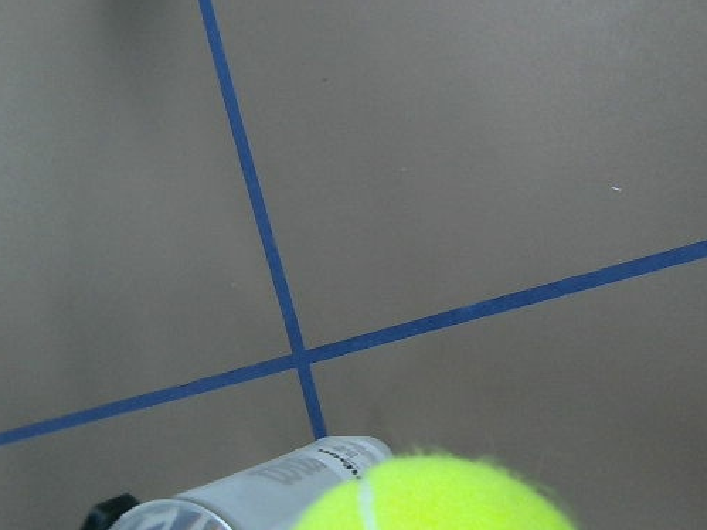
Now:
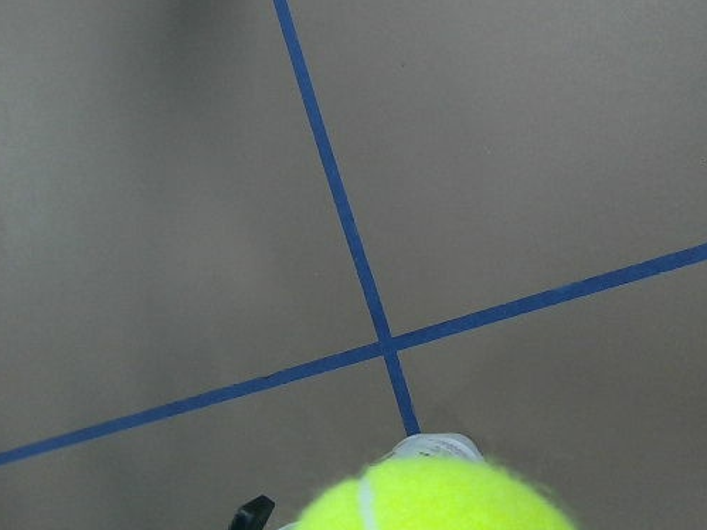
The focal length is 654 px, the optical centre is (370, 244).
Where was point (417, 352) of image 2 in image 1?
[329, 364]
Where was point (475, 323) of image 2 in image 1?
[386, 338]
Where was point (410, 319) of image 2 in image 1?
[324, 332]
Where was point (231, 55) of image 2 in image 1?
[158, 63]
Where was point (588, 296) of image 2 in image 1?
[495, 315]
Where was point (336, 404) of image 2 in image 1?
[249, 415]
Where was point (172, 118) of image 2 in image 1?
[98, 123]
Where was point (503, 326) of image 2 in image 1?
[413, 342]
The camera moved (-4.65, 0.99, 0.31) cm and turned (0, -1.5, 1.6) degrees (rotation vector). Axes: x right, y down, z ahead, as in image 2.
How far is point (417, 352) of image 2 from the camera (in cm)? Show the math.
In image 1: (329, 364)
Lens distortion: small
Without the rotation = (329, 364) rotated by (0, 1.5, -1.6) degrees = (350, 365)
Parallax in x = 350 - 417 = -67 px
Pixels from centre = 350 - 370 = -20 px
Depth = (focal length * move right - pixels from centre * move ahead) / parallax = (654 * (-4.65) - (-20) * 0.31) / (-67) = (-3041.1 - (-6.2)) / (-67) = -3034.9 / (-67) = 45.3 cm
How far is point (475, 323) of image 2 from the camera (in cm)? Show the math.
In image 1: (386, 338)
Lens distortion: small
Without the rotation = (386, 338) rotated by (0, 1.5, -1.6) degrees = (406, 337)
Parallax in x = 406 - 475 = -69 px
Pixels from centre = 406 - 370 = 36 px
Depth = (focal length * move right - pixels from centre * move ahead) / parallax = (654 * (-4.65) - 36 * 0.31) / (-69) = (-3041.1 - 11.16) / (-69) = -3052.26 / (-69) = 44.2 cm
